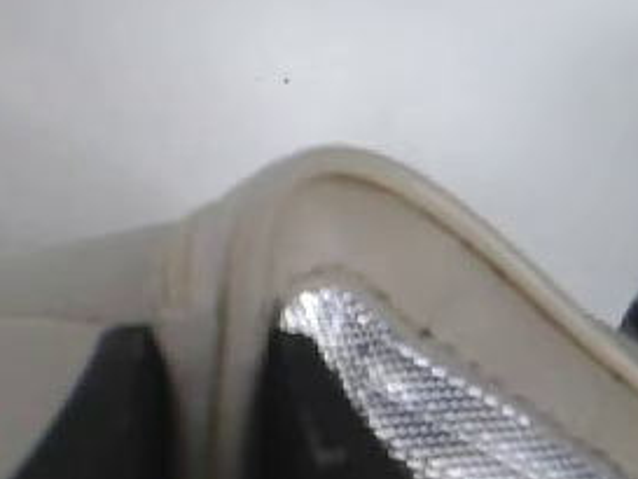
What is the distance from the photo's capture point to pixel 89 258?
25.4 centimetres

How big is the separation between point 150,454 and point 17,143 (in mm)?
172

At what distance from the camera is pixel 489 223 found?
340 mm

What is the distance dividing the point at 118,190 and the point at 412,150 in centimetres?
9.4

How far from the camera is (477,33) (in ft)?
1.133

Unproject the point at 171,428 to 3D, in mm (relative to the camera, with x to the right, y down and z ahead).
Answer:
(-13, 17, 106)

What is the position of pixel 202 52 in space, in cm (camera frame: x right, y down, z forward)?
(-2.9, -4.7, 28.6)

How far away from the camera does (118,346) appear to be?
0.111 meters

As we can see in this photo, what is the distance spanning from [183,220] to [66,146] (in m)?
0.034

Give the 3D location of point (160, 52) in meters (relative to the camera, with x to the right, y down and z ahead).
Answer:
(-0.039, -0.046, 0.279)

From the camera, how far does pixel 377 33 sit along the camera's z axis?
322 millimetres

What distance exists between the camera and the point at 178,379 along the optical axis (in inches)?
4.26

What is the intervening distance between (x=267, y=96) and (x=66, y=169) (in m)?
0.062

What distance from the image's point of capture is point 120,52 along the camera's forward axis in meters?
0.272

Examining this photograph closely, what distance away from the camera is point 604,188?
0.370 m

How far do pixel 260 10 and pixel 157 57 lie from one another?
35 mm

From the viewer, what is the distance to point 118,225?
0.267 m
